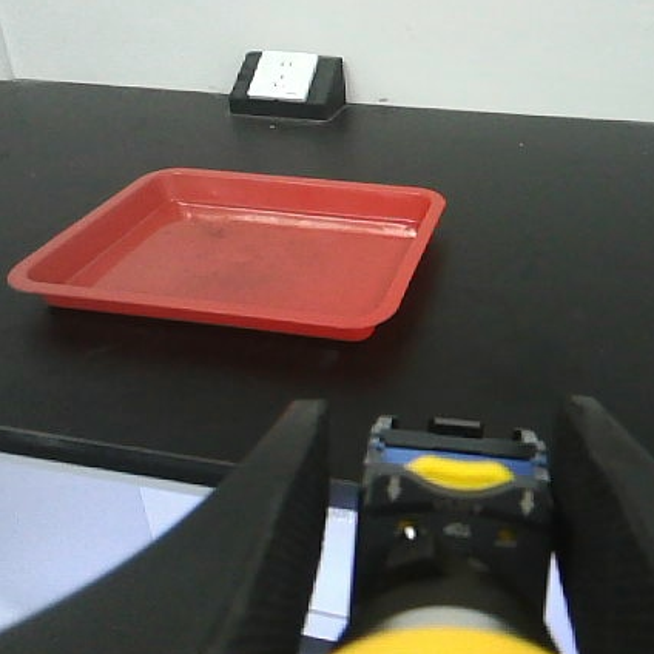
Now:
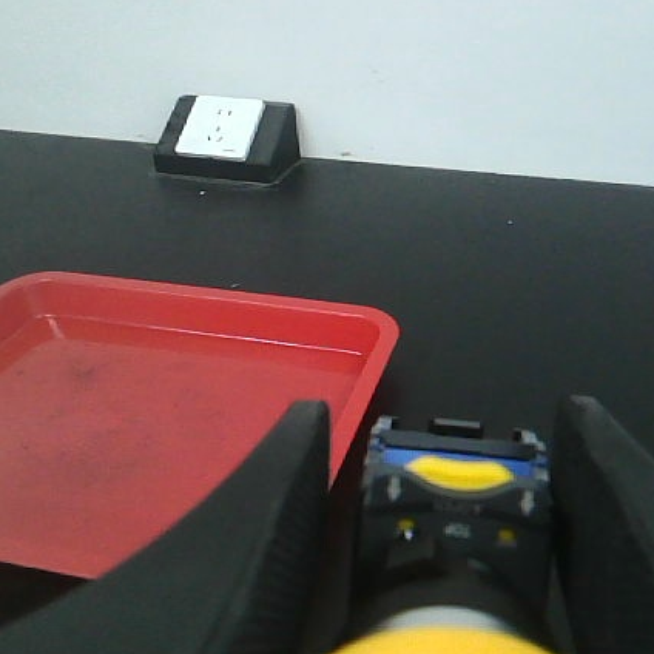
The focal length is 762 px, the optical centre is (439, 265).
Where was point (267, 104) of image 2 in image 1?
[320, 57]
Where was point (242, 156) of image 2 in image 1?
[303, 98]
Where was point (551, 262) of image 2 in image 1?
[552, 170]
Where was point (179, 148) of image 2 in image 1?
[251, 93]
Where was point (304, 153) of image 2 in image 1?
[349, 99]
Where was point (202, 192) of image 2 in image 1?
[272, 126]
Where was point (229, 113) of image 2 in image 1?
[289, 64]
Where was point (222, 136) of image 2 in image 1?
[285, 82]
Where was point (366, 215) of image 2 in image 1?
[405, 141]
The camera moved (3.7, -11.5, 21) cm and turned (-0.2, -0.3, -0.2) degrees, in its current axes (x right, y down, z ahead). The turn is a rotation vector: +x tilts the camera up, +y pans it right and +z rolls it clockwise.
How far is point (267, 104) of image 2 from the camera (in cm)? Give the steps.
In image 1: (320, 57)
Lens distortion: small
Without the rotation = (320, 57) rotated by (0.2, 0.3, 0.2) degrees = (325, 54)
Shift in x = 325 - 267 = 58 px
Pixels from centre = 325 - 439 = -114 px
Depth = (focal length × move right - pixels from centre × move ahead) / shift = (762 × 3.7 - (-114) × 21) / 58 = (2819.4 - (-2394)) / 58 = 5213.4 / 58 = 89.9 cm
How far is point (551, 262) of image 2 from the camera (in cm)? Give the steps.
In image 1: (552, 170)
Lens distortion: small
Without the rotation = (552, 170) rotated by (0.2, 0.3, 0.2) degrees = (556, 168)
Shift in y = 168 - 262 = -94 px
Pixels from centre = 168 - 265 = -97 px
Depth = (focal length × move down - pixels from centre × move ahead) / shift = (762 × (-11.5) - (-97) × 21) / (-94) = (-8763 - (-2037)) / (-94) = -6726 / (-94) = 71.6 cm
